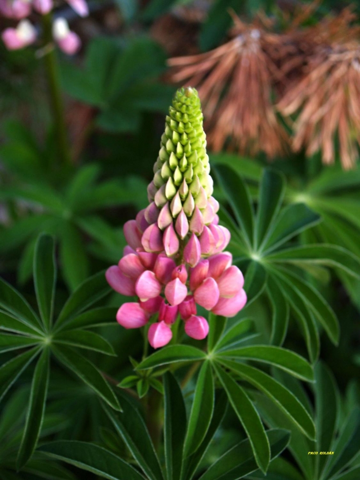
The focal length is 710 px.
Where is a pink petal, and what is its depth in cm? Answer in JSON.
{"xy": [230, 304], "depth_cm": 31.8}
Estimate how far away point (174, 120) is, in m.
0.295
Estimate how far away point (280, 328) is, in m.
0.363
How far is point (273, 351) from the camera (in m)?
0.337
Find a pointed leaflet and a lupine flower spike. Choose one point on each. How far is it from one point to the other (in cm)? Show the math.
Pointed leaflet: at (34, 409), depth ~ 32.8 cm
Lupine flower spike: at (177, 238), depth ~ 31.1 cm
Gap across the image ~ 10.3 cm
Depth gap = 32.8 - 31.1 = 1.7 cm
Total distance = sqrt(gap across the image**2 + depth gap**2) = sqrt(10.3**2 + 1.7**2) = 10.4 cm
